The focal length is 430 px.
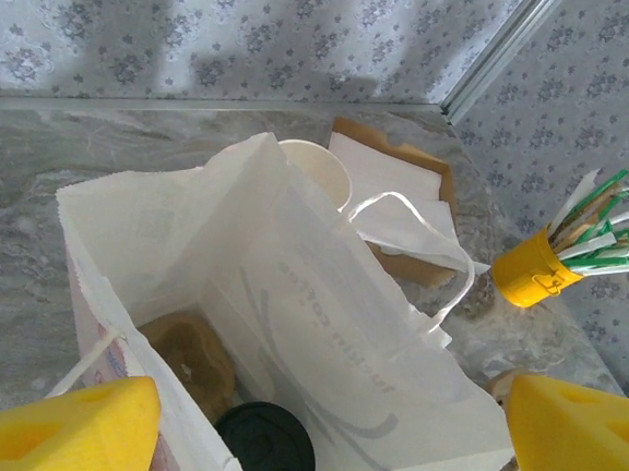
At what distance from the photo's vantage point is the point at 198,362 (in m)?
0.43

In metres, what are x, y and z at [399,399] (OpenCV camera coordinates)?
(0.052, 0.101, 0.259)

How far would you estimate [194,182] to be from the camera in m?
0.22

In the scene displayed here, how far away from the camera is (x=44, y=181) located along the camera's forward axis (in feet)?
1.62

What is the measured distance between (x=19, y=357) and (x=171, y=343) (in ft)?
0.44

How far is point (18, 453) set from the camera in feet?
0.23

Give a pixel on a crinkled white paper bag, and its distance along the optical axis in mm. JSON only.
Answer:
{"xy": [332, 338], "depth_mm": 281}

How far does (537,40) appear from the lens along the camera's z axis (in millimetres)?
776

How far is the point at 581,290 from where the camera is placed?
2.530ft

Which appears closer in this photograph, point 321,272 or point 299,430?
point 321,272

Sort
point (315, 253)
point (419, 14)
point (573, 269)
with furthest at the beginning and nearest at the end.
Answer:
point (419, 14) > point (573, 269) > point (315, 253)

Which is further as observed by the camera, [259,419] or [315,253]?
[259,419]

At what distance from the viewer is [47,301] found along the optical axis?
1.407ft

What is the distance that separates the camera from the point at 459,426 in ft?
0.73

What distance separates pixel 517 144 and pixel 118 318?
857 mm

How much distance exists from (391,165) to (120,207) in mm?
545

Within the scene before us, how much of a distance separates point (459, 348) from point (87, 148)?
0.55m

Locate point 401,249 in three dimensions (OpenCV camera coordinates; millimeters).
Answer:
(112, 18, 552)
